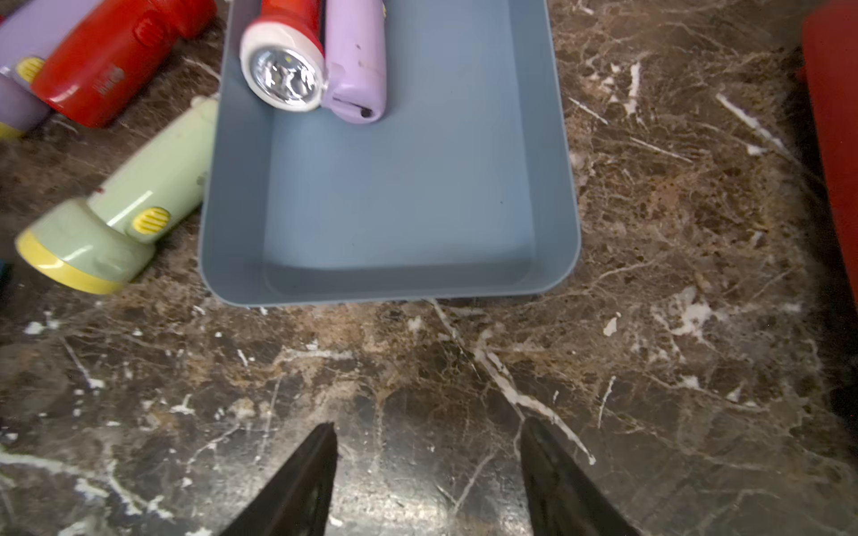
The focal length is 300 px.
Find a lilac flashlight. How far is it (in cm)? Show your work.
Location: (355, 54)
Opposite edges: (325, 61), (386, 61)
Apparent size = 386 - 325 = 61 px
Physical size ~ 3.5 cm
Distance = focal length * physical size / apparent size = 300 * 3.5 / 61 = 17.2 cm
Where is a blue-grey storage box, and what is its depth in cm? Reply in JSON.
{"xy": [424, 203], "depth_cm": 19.2}
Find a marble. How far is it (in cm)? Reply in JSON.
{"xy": [683, 358], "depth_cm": 16.8}
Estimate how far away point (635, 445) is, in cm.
16.1
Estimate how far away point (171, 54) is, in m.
0.227
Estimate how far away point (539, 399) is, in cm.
16.7
